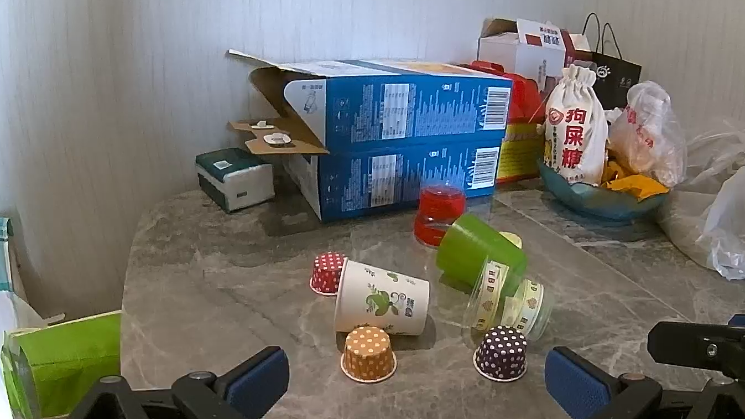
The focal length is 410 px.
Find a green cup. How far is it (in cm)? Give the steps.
Location: (469, 242)
Opposite edges: (465, 284), (499, 233)
Span in pixels = sqrt((499 - 465)**2 + (284 - 233)**2) = 61 px
Actual span ~ 6.4 cm
Depth = focal length * actual span / span in pixels = 410 * 6.4 / 61 = 43.0 cm
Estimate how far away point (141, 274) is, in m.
0.425
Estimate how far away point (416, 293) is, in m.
0.353
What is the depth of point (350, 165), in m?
0.530
